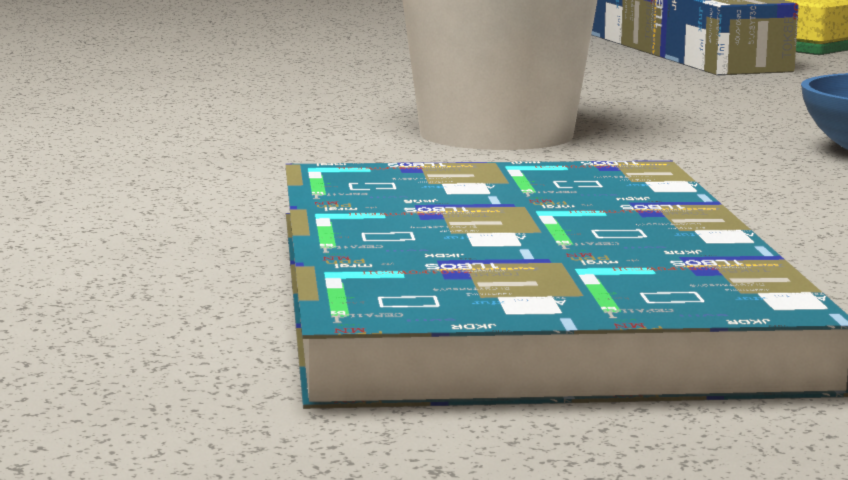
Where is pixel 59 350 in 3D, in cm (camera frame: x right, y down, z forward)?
(-9.2, 2.8, 44.8)

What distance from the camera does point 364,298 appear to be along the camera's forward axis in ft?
1.42

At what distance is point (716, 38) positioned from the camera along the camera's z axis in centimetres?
89.3

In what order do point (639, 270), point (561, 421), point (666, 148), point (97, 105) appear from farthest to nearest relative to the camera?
point (97, 105), point (666, 148), point (639, 270), point (561, 421)

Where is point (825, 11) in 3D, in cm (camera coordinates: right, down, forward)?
(21.7, -12.4, 96.5)

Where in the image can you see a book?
[544, 289]

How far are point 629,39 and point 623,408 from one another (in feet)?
1.98

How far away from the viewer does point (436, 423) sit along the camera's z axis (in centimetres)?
39.9

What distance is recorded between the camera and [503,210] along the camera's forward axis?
20.68 inches

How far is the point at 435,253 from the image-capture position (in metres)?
0.48

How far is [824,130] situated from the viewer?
696mm

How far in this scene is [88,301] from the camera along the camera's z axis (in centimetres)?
49.1

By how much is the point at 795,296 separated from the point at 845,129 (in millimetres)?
258

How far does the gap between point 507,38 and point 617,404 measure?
0.978ft

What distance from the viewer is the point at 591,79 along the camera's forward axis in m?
0.88

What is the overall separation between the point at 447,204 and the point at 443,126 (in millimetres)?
182

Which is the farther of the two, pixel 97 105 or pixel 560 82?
pixel 97 105

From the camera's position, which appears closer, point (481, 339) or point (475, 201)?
point (481, 339)
